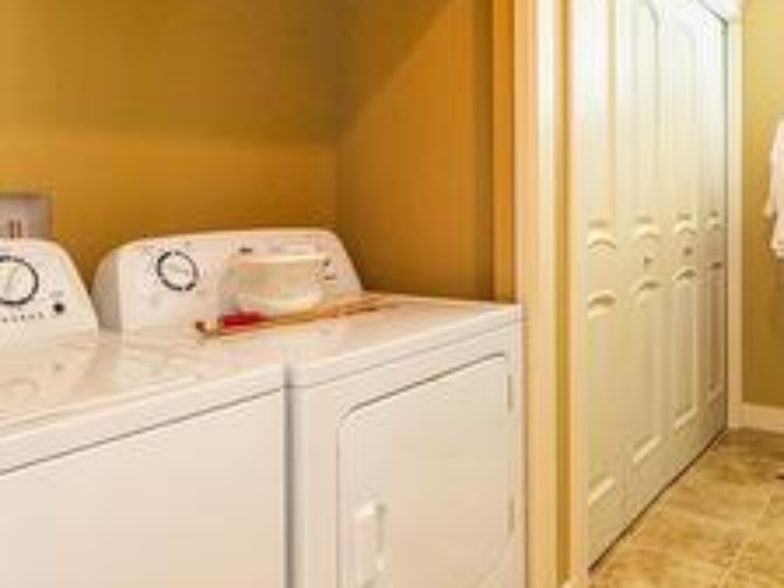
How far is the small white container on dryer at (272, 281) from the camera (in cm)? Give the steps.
Edge pixels: (228, 284), (327, 284)
Actual span ≈ 19.7 cm
Span in the image = 327 − 228 = 99 px
Focal length ≈ 740 px
Depth = focal length × actual span ÷ span in the image = 740 × 19.7 ÷ 99 = 147.3 cm
